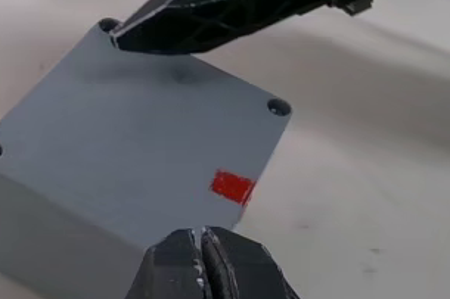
Could you tell me the width of the lid @ 145,130? Reply in plain English.
That'd be about 7 cm.
